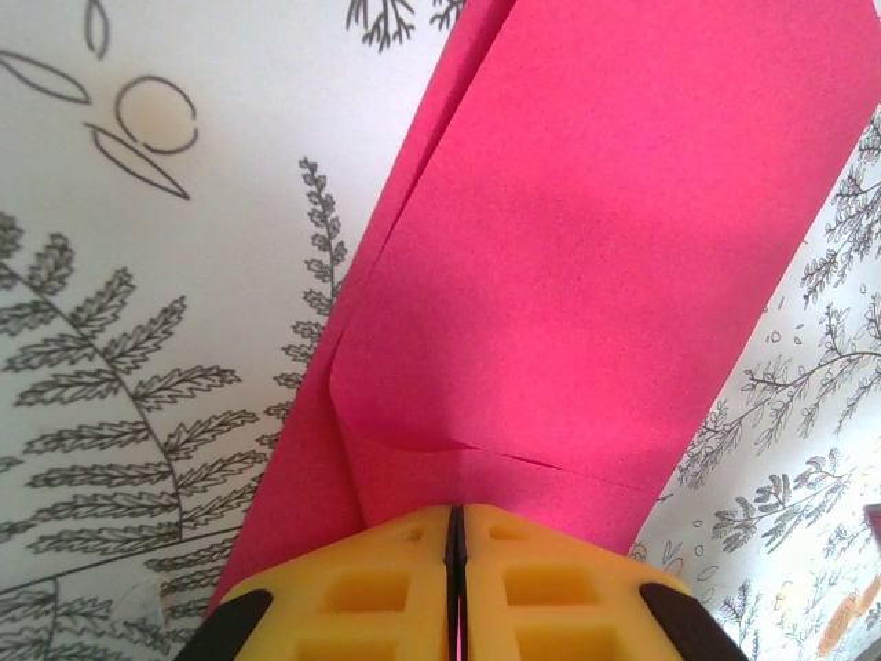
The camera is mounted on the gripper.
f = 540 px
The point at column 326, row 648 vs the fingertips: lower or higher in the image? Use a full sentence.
The point at column 326, row 648 is lower in the image.

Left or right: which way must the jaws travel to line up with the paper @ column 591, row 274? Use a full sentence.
To bring the tool in line with the paper @ column 591, row 274, nudge it right.

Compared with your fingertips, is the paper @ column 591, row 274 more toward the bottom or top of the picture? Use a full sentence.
The paper @ column 591, row 274 is closer to the top edge than the fingertips.

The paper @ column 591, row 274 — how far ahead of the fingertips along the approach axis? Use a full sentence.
The axial distance from the jaws to the paper @ column 591, row 274 is 0.019m.

